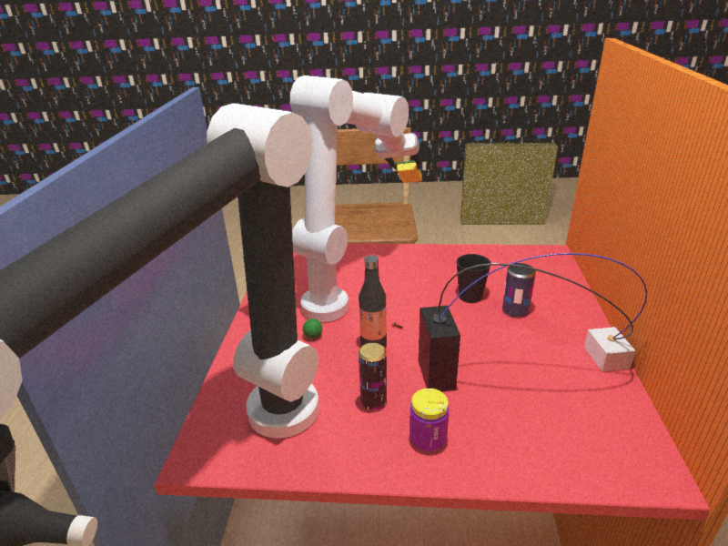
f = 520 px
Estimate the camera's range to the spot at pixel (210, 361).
around 1533 mm
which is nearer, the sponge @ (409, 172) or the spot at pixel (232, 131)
the spot at pixel (232, 131)
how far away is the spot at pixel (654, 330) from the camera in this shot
around 1018 mm
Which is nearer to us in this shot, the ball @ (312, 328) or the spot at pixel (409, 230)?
the ball @ (312, 328)
